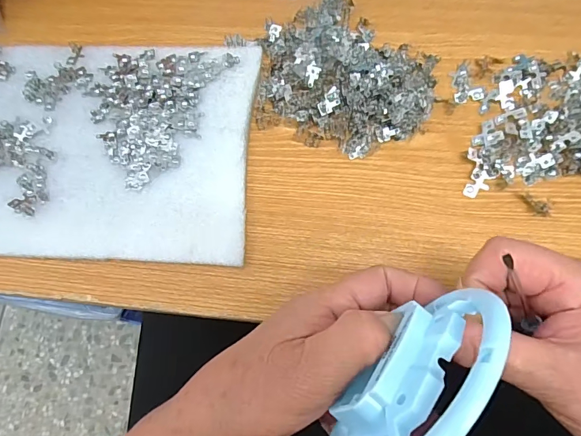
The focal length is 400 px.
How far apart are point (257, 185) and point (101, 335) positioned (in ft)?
3.06

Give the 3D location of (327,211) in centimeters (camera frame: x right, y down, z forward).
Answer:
(2.7, -0.4, 29.3)

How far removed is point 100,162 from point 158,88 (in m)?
0.08

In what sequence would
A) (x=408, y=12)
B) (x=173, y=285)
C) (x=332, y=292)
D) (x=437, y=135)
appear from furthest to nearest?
(x=408, y=12) → (x=437, y=135) → (x=173, y=285) → (x=332, y=292)

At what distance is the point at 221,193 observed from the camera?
291 millimetres

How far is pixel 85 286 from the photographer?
0.28m

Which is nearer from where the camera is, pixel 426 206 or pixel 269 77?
pixel 426 206

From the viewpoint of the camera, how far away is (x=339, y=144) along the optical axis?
1.008ft

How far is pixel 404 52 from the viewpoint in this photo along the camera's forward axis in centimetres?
33.1

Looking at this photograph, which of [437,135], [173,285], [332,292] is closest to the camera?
[332,292]

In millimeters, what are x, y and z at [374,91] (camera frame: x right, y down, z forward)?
(64, -96, 311)

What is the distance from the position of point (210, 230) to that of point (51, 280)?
123 millimetres

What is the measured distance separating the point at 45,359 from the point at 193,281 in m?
0.99

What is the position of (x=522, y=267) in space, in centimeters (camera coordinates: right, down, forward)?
(10.6, 2.3, 19.0)

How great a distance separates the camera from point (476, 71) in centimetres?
33.0

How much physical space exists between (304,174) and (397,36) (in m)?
0.15

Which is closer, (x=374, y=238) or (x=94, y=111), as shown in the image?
(x=374, y=238)

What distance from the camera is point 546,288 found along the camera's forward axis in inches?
7.38

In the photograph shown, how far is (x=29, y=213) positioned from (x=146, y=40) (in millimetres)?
179

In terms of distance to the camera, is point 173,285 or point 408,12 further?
point 408,12

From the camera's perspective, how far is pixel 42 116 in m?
0.32

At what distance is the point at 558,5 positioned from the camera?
35.2cm

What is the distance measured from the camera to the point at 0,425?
38.32 inches
